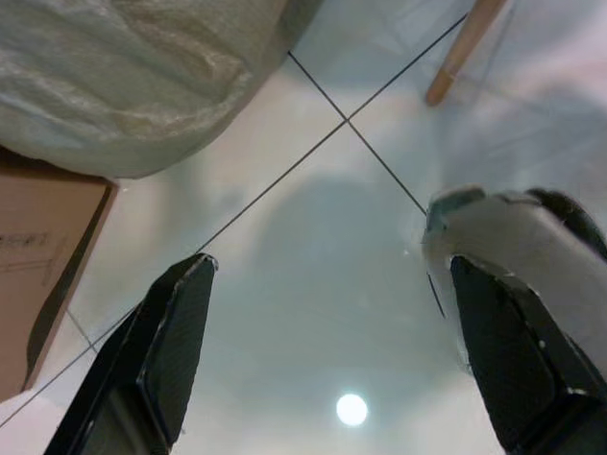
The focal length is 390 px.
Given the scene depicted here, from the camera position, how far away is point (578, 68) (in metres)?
0.49

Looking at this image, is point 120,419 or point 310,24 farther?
point 310,24

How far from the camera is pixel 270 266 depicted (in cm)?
61.6

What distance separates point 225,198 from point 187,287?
0.56 metres

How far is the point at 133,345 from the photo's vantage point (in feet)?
0.24

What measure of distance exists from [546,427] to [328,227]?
519 mm

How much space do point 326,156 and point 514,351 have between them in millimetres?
524

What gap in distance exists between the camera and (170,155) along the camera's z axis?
474mm

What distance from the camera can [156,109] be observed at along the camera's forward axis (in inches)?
15.95

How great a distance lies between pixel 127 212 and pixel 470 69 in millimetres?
592

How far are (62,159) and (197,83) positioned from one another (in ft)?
0.60

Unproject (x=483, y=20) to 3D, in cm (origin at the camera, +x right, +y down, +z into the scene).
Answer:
(18.0, -20.7, 38.6)

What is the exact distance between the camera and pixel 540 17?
0.50m

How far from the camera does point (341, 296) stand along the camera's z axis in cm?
58.3

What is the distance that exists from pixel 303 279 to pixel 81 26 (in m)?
0.41

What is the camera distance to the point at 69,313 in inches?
28.80

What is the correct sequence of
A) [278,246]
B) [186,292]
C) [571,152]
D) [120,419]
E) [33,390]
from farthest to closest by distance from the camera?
[33,390] → [278,246] → [571,152] → [186,292] → [120,419]

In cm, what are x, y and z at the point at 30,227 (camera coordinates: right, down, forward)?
(-38.3, -0.1, 54.8)

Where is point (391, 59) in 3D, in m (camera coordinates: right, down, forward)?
(0.126, -0.242, 0.559)

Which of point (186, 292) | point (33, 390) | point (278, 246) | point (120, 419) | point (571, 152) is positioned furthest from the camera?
point (33, 390)

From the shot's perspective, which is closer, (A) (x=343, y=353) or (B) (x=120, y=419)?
(B) (x=120, y=419)

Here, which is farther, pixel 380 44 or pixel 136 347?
pixel 380 44

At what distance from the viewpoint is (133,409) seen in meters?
0.07
